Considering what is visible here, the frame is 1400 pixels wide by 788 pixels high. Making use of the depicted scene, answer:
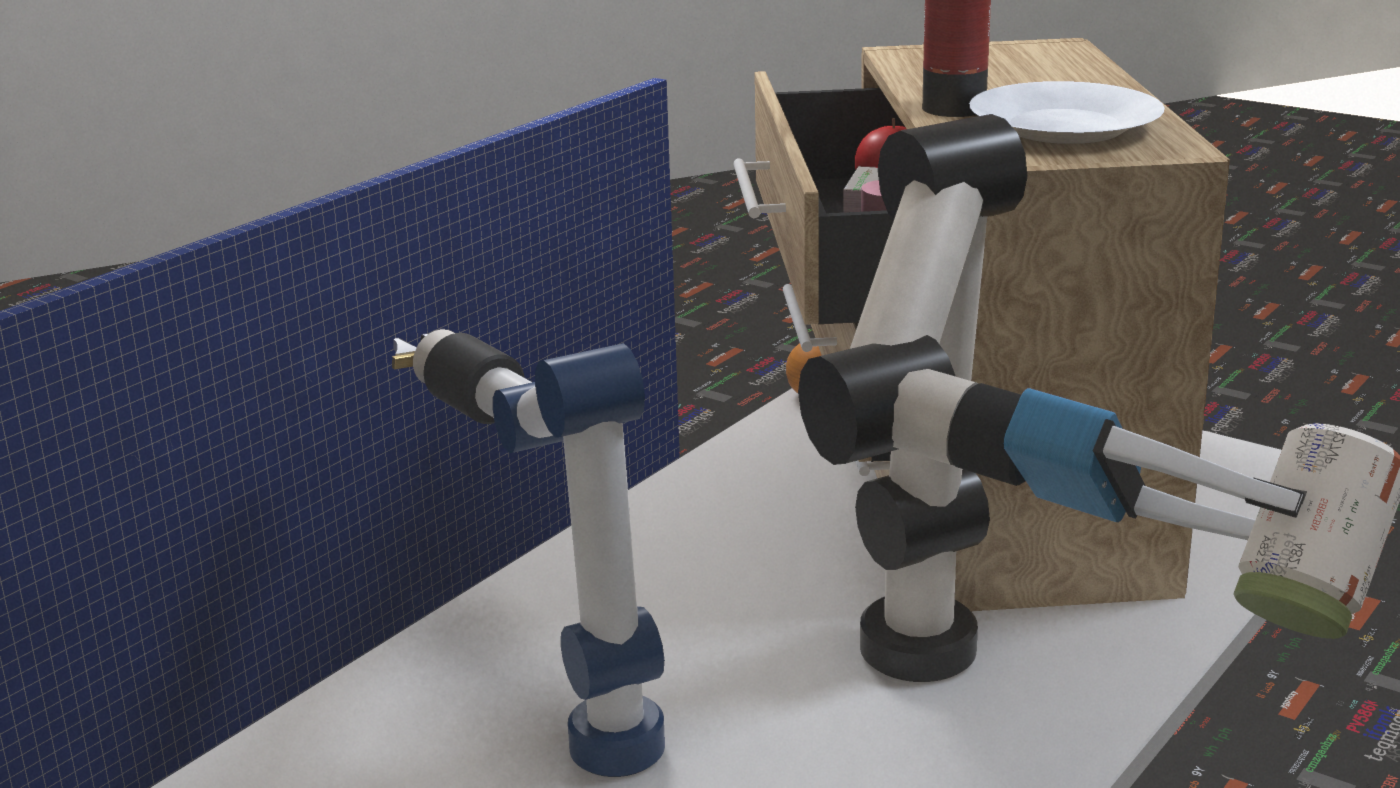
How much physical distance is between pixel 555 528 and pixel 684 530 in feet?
1.750

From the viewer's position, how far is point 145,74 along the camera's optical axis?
15.889 ft

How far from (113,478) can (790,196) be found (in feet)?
2.332

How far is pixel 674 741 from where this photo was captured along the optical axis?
1.486 meters

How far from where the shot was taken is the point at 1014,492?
5.289 ft

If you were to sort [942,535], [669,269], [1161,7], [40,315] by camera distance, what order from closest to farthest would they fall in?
1. [942,535]
2. [40,315]
3. [669,269]
4. [1161,7]

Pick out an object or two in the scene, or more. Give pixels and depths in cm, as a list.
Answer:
- jar [1326, 533]: 108.3 cm

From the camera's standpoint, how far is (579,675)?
141.9 centimetres

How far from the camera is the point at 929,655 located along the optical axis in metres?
1.540

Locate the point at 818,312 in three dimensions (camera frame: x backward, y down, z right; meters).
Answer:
(-1.550, -0.071, 0.103)

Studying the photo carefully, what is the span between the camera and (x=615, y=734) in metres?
1.437

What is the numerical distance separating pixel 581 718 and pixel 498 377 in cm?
36.5

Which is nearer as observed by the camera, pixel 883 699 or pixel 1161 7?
pixel 883 699

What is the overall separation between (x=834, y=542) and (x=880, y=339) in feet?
1.808

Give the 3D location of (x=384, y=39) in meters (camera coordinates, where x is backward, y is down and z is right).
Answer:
(-5.067, -1.012, -0.900)

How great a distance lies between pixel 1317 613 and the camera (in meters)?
1.076

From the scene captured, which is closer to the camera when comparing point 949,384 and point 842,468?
point 949,384

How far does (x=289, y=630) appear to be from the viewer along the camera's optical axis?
1.966 m
